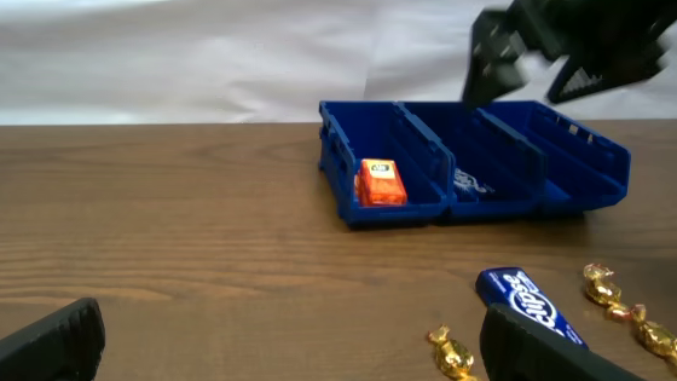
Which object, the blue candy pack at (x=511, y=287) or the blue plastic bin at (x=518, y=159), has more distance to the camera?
the blue plastic bin

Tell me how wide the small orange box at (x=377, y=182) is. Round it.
about 2 in

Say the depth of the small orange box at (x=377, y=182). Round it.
about 15 in

